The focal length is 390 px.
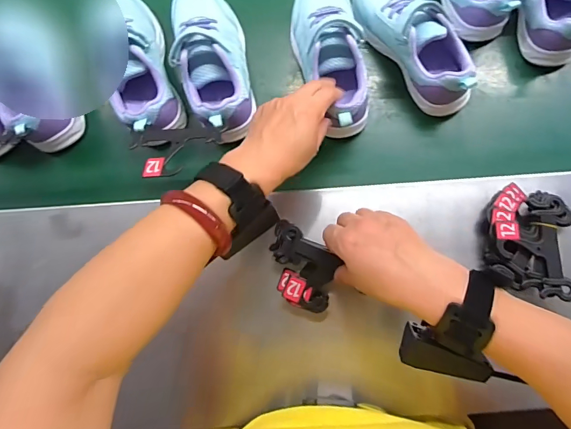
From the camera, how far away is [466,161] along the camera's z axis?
474 millimetres

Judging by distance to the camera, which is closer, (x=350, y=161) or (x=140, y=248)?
(x=140, y=248)

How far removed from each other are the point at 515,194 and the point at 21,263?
2.237 feet

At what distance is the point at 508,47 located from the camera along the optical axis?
0.476m

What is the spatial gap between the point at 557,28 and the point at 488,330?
1.163ft

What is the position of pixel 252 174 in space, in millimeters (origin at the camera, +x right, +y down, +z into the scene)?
(-28, -36, 345)

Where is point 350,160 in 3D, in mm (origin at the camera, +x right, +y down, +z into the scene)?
(82, -69, 482)

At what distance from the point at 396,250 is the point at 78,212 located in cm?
47.3

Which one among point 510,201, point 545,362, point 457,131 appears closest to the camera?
point 545,362

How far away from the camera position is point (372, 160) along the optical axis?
18.78 inches

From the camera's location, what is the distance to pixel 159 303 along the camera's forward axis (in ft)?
0.991

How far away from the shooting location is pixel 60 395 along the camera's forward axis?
255 millimetres

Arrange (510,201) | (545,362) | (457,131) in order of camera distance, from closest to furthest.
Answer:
(545,362), (510,201), (457,131)

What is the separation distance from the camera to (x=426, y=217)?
1.422 ft

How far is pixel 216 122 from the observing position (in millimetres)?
417

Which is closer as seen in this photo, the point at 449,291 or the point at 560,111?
the point at 449,291

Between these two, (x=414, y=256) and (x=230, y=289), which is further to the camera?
(x=230, y=289)

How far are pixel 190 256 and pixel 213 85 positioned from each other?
235 millimetres

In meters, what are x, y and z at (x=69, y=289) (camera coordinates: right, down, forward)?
(-0.147, 0.049, 0.290)

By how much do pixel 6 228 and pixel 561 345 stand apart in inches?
26.50

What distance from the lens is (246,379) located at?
0.502 meters

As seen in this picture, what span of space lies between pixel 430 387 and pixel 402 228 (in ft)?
0.854

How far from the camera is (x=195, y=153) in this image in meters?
0.518
